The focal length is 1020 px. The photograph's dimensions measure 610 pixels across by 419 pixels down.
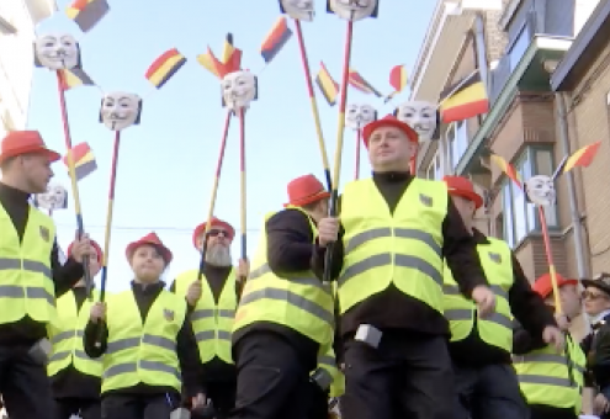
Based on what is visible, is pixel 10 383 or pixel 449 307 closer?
pixel 10 383

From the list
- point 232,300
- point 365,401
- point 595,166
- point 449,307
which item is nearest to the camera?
point 365,401

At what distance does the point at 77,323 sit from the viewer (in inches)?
304

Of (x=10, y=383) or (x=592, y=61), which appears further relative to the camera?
(x=592, y=61)

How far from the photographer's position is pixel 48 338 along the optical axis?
5077 mm

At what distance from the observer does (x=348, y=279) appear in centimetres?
485

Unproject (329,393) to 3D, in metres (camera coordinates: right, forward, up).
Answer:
(0.14, 5.99, -1.08)

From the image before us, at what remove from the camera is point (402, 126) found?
5.13 m

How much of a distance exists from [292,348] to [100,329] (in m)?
1.53

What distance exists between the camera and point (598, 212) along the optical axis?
15128mm

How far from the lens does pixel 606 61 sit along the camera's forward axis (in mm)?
14986

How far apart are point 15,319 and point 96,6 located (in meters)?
3.50

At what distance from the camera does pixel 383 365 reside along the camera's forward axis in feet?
15.1

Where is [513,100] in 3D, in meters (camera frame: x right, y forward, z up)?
(3.73, 18.62, 1.95)

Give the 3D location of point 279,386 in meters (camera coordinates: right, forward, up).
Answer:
(-0.13, 4.97, -0.86)

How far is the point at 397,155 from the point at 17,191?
76.4 inches

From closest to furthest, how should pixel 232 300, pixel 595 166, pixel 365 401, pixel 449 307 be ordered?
pixel 365 401 < pixel 449 307 < pixel 232 300 < pixel 595 166

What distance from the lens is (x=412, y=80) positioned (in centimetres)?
2820

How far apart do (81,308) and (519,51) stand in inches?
533

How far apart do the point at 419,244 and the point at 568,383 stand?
7.79 feet

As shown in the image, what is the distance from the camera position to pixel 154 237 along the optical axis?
7.03 m

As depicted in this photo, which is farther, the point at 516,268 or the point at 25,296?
the point at 516,268

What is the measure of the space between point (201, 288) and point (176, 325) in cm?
32
